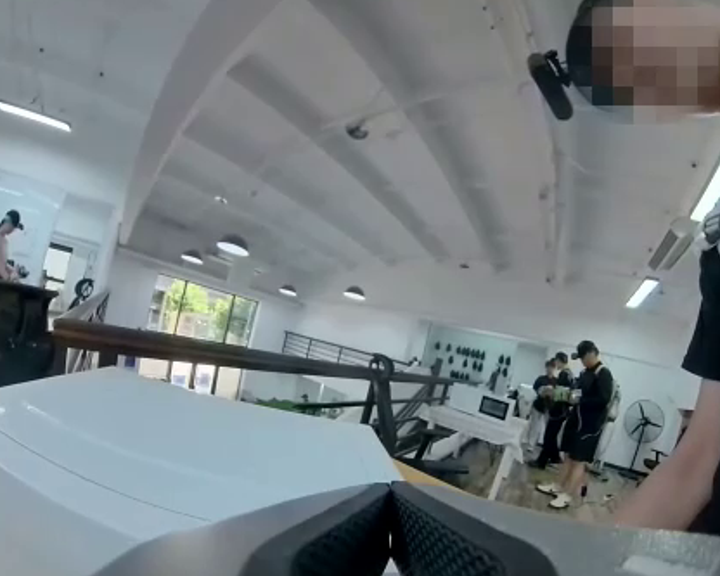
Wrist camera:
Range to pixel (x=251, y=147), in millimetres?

Around 3692 millimetres.

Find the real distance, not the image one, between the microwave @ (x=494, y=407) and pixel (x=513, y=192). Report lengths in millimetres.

Around 2822 millimetres.

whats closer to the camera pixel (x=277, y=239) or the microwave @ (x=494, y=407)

The microwave @ (x=494, y=407).

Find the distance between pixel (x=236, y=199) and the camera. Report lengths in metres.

Around 4.896 metres.

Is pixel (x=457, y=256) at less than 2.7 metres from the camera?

No.

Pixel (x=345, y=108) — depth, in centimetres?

Around 284.9 centimetres.

